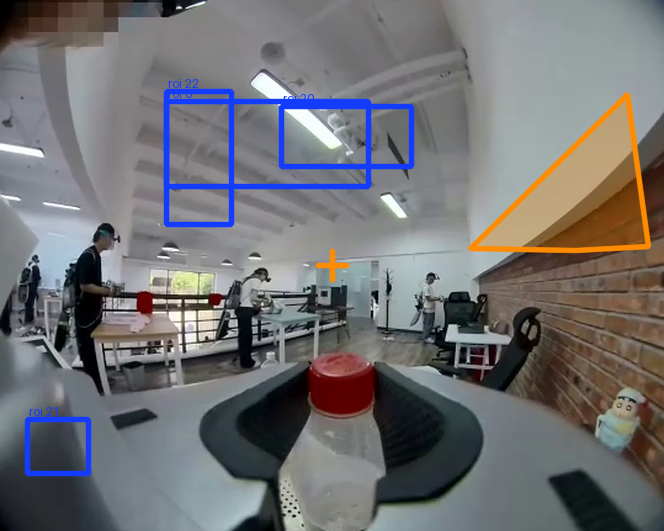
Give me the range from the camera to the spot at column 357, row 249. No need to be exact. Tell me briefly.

Its depth is about 5.6m.

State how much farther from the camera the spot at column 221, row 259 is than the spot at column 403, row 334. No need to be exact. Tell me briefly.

by 1.5m

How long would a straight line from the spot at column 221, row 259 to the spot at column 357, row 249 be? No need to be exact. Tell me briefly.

Around 4.6m, point to point.

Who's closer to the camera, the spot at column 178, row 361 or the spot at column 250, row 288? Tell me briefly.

The spot at column 178, row 361 is closer to the camera.

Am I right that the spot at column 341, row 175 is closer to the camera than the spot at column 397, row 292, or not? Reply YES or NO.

YES

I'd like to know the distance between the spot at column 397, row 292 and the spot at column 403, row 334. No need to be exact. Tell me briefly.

~1.1m

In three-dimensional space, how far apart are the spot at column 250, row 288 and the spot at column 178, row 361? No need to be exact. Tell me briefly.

1.4m

